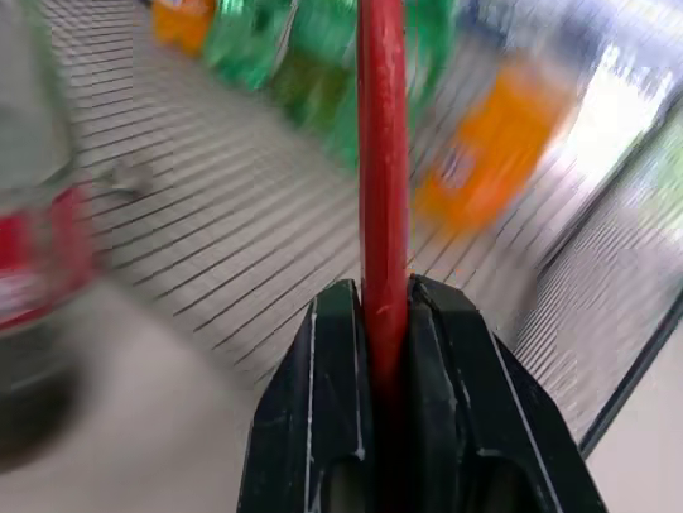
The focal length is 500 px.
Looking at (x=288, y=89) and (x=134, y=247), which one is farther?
(x=288, y=89)

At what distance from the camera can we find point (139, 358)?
0.707ft

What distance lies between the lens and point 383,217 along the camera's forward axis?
0.224 ft

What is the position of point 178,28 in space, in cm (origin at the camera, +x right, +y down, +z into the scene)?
(-13.6, -19.0, 40.7)

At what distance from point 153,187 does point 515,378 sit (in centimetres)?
27.6

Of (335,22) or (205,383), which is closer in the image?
(205,383)

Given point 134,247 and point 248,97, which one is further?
point 248,97

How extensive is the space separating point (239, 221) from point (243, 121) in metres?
0.129

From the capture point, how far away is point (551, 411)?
63 mm

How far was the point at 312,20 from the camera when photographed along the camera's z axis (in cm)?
35.2

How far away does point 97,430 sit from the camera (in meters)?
0.186

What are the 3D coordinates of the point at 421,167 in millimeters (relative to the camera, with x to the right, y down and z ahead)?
(60, -68, 379)

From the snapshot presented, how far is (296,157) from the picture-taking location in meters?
0.388

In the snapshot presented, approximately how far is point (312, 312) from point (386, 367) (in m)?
0.014

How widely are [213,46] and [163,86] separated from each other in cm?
5.4

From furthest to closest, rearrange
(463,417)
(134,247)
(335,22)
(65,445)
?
(335,22)
(134,247)
(65,445)
(463,417)

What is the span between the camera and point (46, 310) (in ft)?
0.452

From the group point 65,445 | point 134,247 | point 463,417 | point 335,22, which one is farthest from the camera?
point 335,22

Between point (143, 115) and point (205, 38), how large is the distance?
101 millimetres

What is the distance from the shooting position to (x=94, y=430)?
0.608ft

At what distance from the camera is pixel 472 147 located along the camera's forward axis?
13.02 inches

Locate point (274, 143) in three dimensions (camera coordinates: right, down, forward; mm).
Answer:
(-53, -90, 392)

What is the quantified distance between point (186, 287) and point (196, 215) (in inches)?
2.30
